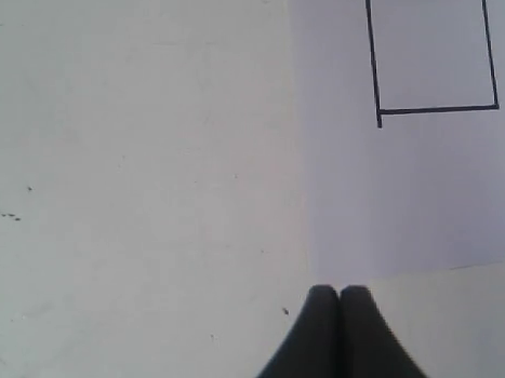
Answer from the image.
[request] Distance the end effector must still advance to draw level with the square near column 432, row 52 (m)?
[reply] 0.239 m
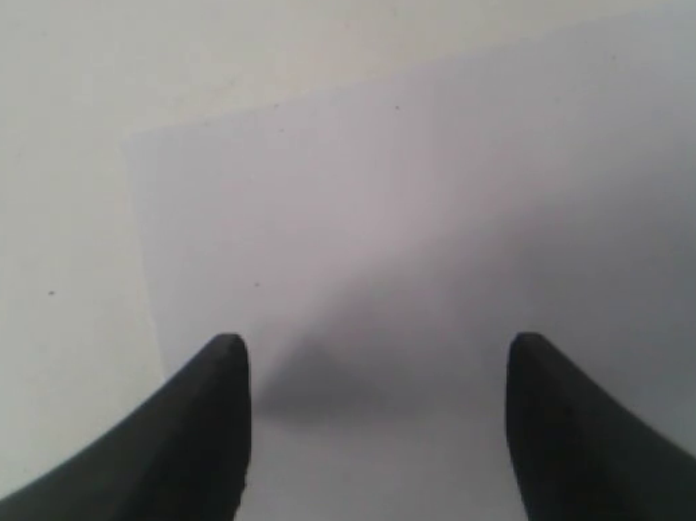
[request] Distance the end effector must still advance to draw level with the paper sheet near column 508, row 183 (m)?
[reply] 0.035 m
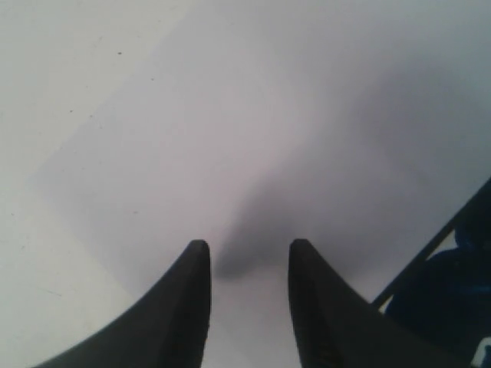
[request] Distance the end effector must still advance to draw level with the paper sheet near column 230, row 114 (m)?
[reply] 0.034 m
